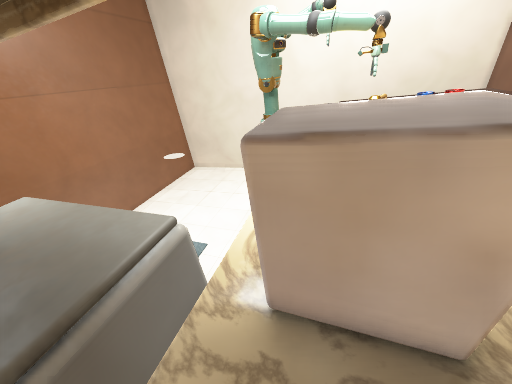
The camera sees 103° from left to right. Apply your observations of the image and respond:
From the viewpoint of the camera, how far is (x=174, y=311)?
1.439 ft

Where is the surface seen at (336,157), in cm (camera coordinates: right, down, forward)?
(4.8, -2.0, 12.0)

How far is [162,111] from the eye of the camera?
2570 millimetres

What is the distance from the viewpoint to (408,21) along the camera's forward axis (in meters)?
1.673

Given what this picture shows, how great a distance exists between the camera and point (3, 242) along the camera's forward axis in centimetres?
44.0

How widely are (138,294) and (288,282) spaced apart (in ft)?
0.976

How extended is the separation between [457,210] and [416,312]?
9.8 centimetres

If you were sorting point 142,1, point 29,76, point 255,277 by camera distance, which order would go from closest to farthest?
point 255,277
point 29,76
point 142,1

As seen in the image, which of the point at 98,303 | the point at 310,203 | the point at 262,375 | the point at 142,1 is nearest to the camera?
the point at 310,203

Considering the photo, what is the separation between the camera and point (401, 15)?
1669 mm

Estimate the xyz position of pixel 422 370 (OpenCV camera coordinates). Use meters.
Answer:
(0.141, 0.151, 0.171)

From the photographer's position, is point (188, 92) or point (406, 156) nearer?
point (406, 156)

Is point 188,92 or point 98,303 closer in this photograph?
point 98,303

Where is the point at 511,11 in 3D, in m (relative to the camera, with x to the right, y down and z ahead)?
(1.865, -1.318, 1.478)

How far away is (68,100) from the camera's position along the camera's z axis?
1667mm

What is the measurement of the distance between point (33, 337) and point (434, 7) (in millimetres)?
2692

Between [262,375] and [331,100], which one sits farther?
[331,100]

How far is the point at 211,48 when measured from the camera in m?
2.277

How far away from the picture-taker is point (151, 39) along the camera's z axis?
2358 mm

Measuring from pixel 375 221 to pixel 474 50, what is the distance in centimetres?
253.6

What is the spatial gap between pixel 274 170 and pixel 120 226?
435 millimetres

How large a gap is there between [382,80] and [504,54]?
79.2 cm

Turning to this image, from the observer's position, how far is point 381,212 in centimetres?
12.7
